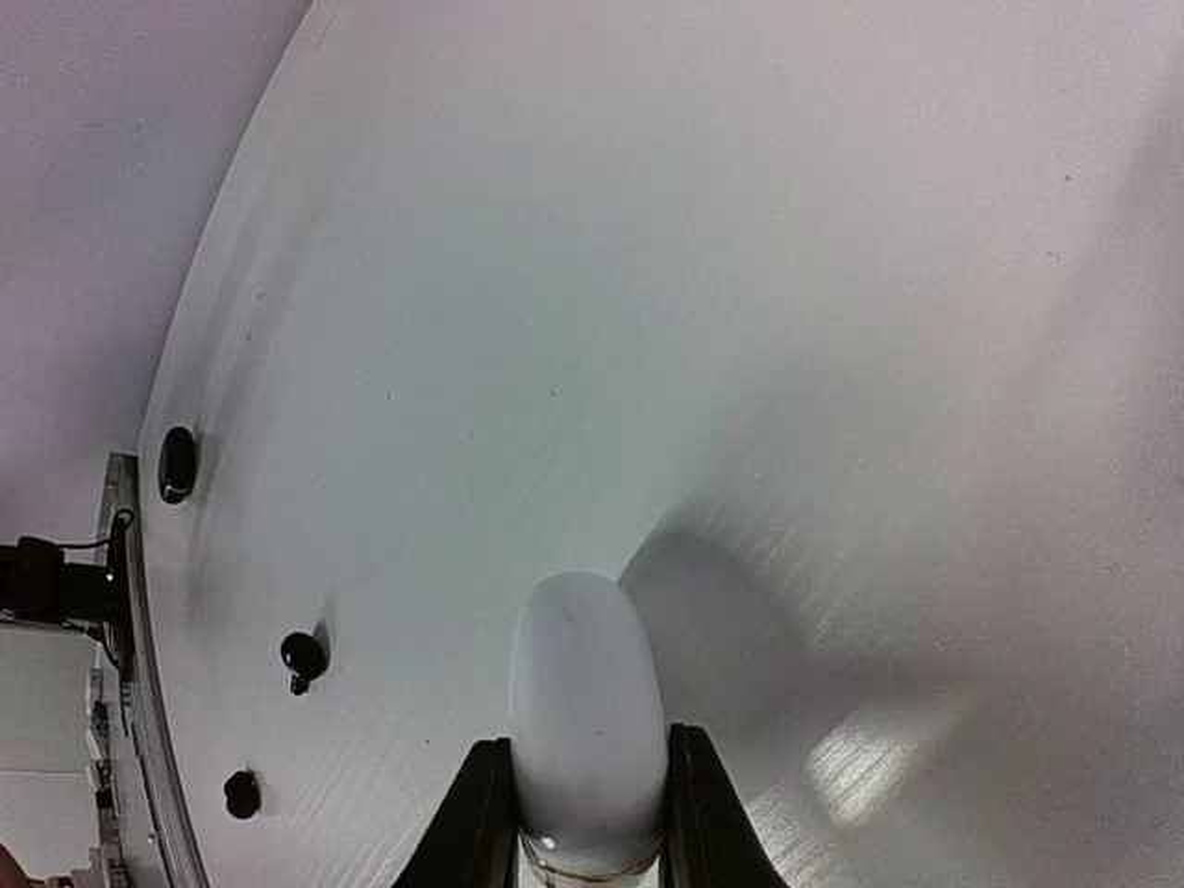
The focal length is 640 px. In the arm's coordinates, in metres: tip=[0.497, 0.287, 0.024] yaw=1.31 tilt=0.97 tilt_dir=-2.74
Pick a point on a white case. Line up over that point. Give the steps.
White case: pixel (587, 668)
Spot straight below the gripper: (670, 739)
Error right in the picture ≈ 0.010 m (measured parallel to the ground, though from here the point appears left of the landing spot)
Error up in the picture ≈ 0.018 m
Picture right, in the arm's axes = (cos(yaw), sin(yaw)) = (cos(1.31), sin(1.31)) = (0.258, 0.966)
Picture up, in the arm's axes = (-sin(yaw), cos(yaw)) = (-0.966, 0.258)
Move = error right · picture right + error up · picture up = 0.010 · (0.258, 0.966) + 0.018 · (-0.966, 0.258) = (-0.015, 0.014) m
Goal = tip + move = (0.497, 0.287) + (-0.015, 0.014) = (0.482, 0.301) m
Distance to move = √((-0.015)² + 0.014²) = 0.021 m
Lined up to begin with (within 0.02 m)? 0.021 ≥ 0.02, so no
